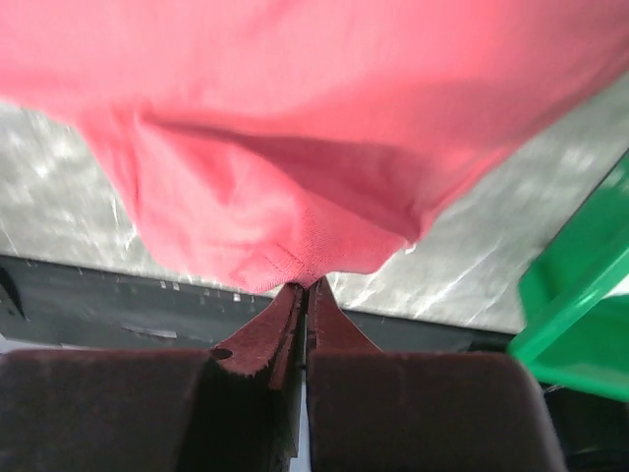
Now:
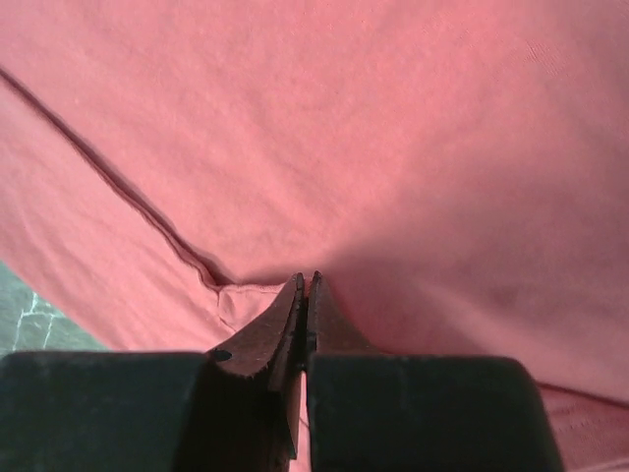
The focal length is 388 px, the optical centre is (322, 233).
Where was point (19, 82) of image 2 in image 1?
out of view
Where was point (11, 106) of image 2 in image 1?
out of view
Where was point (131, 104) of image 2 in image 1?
out of view
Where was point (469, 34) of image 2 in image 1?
out of view
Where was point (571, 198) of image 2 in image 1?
out of view
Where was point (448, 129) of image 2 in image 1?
out of view
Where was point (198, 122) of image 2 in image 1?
out of view
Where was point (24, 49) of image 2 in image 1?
out of view
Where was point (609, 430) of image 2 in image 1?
out of view
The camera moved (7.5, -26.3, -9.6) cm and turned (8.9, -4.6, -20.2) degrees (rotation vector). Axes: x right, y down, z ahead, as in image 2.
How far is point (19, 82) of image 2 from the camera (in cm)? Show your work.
Match in image 1: out of view, so can't triangulate
Estimated depth ≈ 20.8 cm
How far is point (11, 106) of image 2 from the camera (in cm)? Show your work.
Match in image 1: out of view, so can't triangulate
Estimated depth ≈ 21.9 cm
